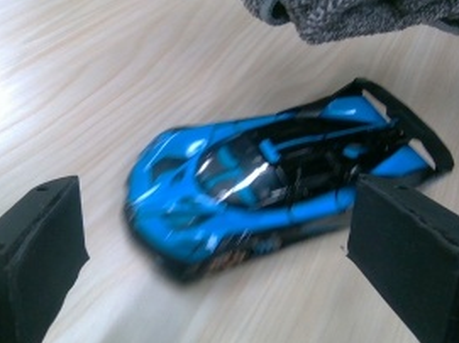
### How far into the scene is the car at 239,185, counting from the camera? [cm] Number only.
15.7

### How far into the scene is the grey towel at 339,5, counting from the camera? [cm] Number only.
13.3

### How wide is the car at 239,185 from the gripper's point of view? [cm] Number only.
6.1

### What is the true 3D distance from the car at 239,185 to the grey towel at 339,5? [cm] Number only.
7.8

